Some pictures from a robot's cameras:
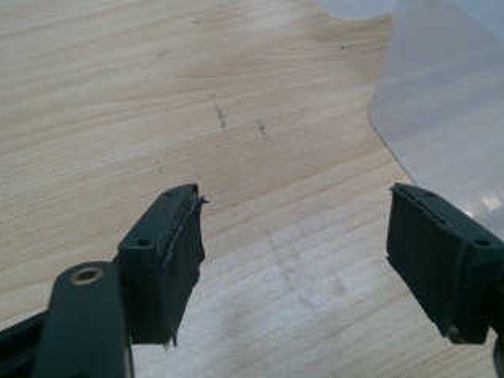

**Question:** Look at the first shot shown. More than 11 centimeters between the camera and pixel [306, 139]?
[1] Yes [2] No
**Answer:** [1]

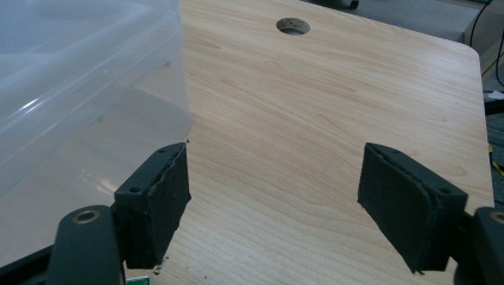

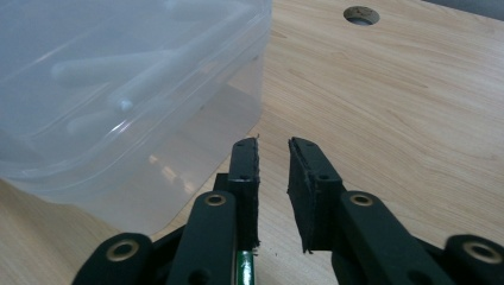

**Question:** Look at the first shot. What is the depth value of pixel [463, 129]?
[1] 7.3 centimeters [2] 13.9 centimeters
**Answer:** [2]

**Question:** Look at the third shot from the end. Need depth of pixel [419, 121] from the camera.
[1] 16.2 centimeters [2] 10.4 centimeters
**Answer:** [1]

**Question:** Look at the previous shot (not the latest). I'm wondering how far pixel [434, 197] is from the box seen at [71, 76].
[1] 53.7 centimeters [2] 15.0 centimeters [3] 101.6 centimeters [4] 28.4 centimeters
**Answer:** [2]

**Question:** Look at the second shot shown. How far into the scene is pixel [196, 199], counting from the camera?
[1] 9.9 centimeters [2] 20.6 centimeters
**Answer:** [2]

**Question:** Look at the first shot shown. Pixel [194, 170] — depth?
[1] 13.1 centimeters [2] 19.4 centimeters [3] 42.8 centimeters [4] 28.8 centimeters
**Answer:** [2]

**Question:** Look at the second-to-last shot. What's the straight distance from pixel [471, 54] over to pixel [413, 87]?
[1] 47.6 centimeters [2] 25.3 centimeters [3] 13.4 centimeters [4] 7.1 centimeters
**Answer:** [3]

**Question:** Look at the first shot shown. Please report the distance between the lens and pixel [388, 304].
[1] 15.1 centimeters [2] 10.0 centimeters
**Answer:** [1]

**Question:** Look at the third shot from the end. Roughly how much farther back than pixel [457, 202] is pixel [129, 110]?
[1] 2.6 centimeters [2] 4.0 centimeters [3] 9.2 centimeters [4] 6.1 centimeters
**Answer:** [4]

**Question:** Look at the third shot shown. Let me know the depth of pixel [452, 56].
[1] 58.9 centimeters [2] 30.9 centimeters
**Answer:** [2]

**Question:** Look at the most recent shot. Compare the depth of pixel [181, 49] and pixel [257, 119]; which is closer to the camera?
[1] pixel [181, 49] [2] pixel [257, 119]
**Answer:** [1]

